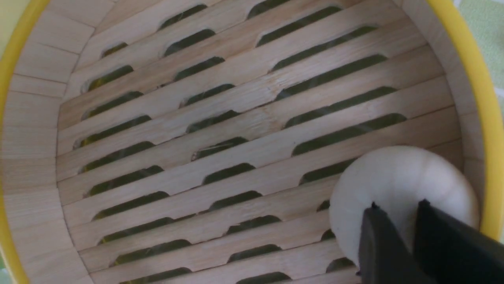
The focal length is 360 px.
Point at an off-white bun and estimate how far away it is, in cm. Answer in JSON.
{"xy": [399, 176], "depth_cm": 12.0}
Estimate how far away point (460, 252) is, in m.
0.095
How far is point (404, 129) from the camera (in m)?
0.157
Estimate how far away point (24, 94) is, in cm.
18.4
